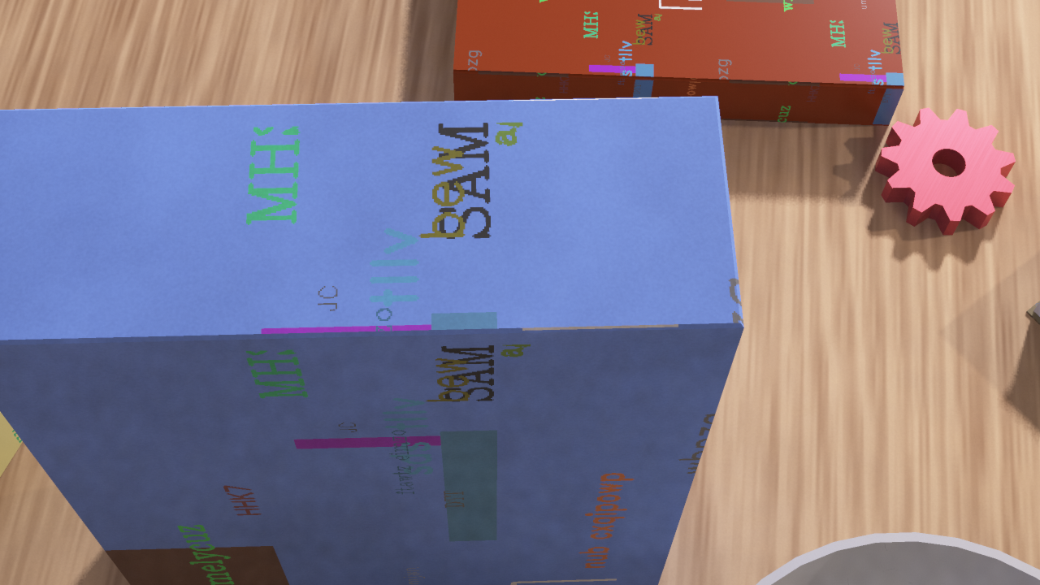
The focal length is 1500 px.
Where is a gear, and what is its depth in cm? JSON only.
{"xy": [938, 189], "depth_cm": 57.7}
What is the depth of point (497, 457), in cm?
37.7
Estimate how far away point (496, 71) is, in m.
0.58
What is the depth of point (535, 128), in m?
0.34
